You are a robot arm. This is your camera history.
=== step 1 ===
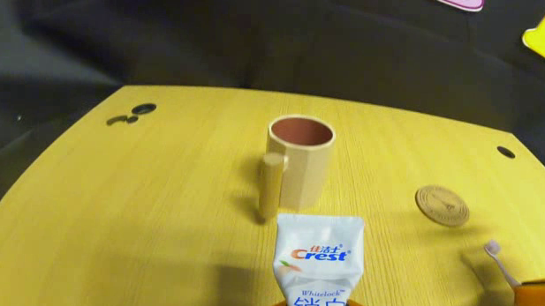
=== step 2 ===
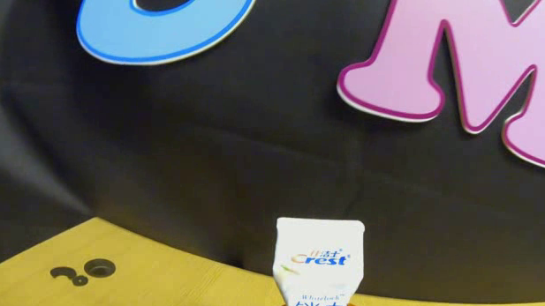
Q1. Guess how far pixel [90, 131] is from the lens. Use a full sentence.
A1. Pixel [90, 131] is at a depth of 37.0 centimetres.

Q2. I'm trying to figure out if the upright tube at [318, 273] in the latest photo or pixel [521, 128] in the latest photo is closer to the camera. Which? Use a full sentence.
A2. From the camera's viewpoint, the closer of the upright tube at [318, 273] in the latest photo and pixel [521, 128] in the latest photo is the upright tube at [318, 273] in the latest photo.

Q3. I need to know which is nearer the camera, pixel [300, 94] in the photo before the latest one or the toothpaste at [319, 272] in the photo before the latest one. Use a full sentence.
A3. Between pixel [300, 94] in the photo before the latest one and the toothpaste at [319, 272] in the photo before the latest one, the one more in the foreground is the toothpaste at [319, 272] in the photo before the latest one.

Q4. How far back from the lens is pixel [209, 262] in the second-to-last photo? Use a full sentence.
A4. Looking through the camera, pixel [209, 262] in the second-to-last photo is about 25.7 centimetres away.

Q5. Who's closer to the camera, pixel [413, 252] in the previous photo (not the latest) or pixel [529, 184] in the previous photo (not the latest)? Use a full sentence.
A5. Between pixel [529, 184] in the previous photo (not the latest) and pixel [413, 252] in the previous photo (not the latest), the nearer to the camera turns out to be pixel [413, 252] in the previous photo (not the latest).

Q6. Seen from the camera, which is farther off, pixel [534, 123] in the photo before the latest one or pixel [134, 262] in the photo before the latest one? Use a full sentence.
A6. Of pixel [534, 123] in the photo before the latest one and pixel [134, 262] in the photo before the latest one, the one sitting further away is pixel [534, 123] in the photo before the latest one.

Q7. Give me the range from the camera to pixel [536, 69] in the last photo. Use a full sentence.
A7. The camera is separated from pixel [536, 69] in the last photo by 21.9 centimetres.

